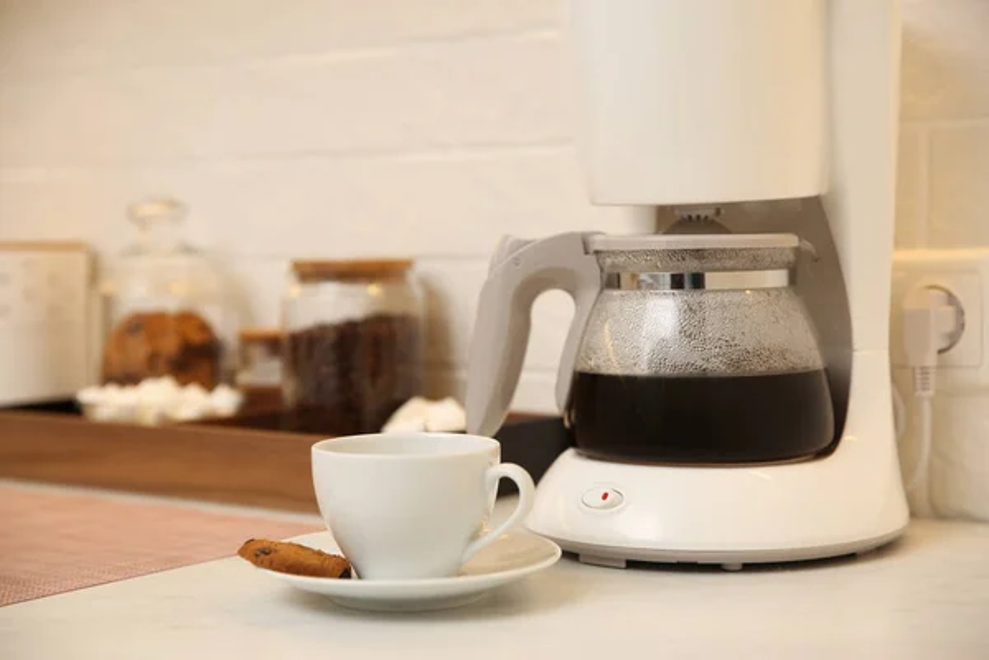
Q: Tell me the distance from the viewpoint to the carafe lid near (694, 253).
[1] 0.87 m [2] 1.25 m
A: [2]
Q: If you measured straight from the carafe lid near (694, 253) to the glass jar with lid near (164, 304) with a ruler, what would you get?
[1] 0.67 m [2] 0.42 m [3] 0.27 m [4] 0.17 m
A: [1]
Q: Find the true width of the glass jar of coffee beans near (350, 344).
[1] 0.18 m [2] 0.31 m [3] 0.10 m
A: [3]
Q: Before I pick it up, is the glass carafe wider than 0.06 m?
[1] No [2] Yes
A: [2]
Q: What's the actual width across the glass jar with lid near (164, 304)?
[1] 0.10 m [2] 0.15 m [3] 0.06 m
A: [1]
Q: Estimate the camera's range to the glass carafe.
[1] 1.24 m [2] 1.83 m
A: [1]
Q: Distance of the white saucer near (437, 589) relative to the glass jar of coffee beans near (350, 344)?
[1] 0.55 m [2] 1.96 m [3] 1.04 m
A: [1]
Q: What's the depth of the white ceramic cup in this frame?
[1] 0.42 m [2] 0.68 m [3] 1.11 m
A: [3]
